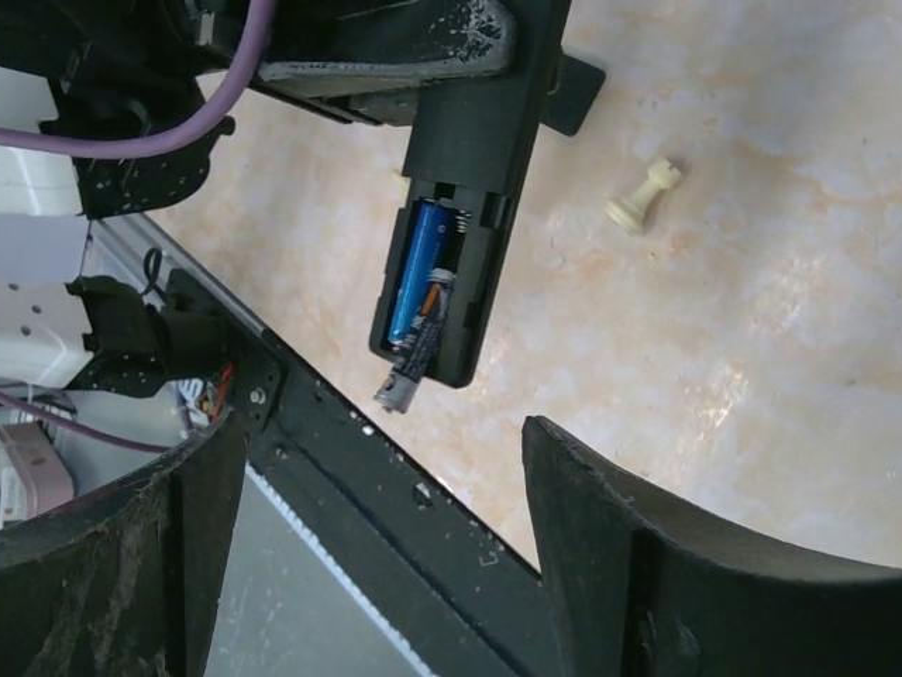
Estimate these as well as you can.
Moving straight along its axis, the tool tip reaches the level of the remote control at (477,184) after 6 cm.
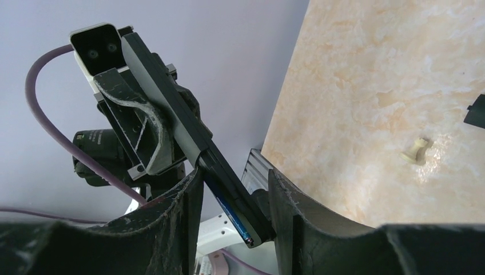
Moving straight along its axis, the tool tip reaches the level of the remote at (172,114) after 2 cm.
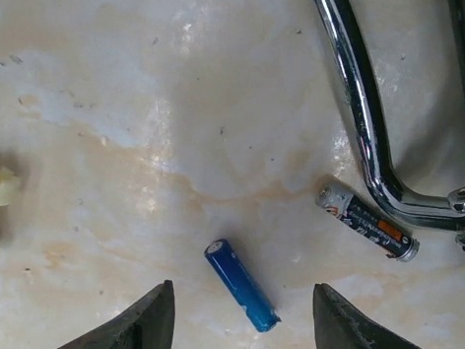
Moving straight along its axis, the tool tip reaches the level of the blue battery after 1 cm.
